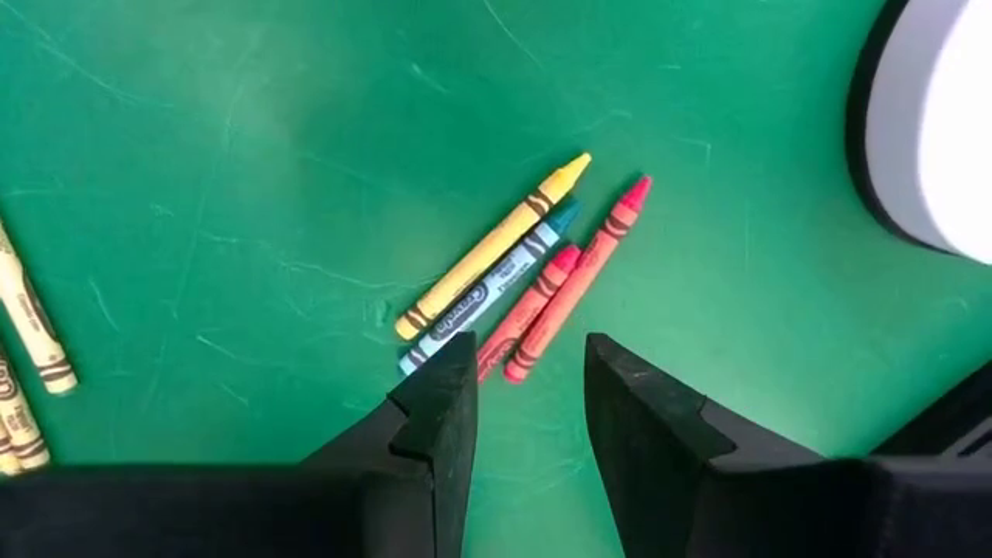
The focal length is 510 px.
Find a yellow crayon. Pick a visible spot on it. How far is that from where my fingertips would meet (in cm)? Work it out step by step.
Where the fingertips would meet: at (539, 362), depth ≈ 10.9 cm
Yellow crayon: at (555, 186), depth ≈ 17.7 cm
Forward = object depth - fingertip depth = 17.7 - 10.9 = 6.8 cm
Right of the fingertips ≈ 1.2 cm
Down from the fingertips ≈ -5.0 cm
Distance = sqrt(forward^2 + right^2 + down^2) = sqrt(6.8^2 + 1.2^2 + (-5.0)^2) = 8.5 cm
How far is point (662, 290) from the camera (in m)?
0.200
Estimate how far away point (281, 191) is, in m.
0.175
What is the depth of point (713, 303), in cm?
20.4
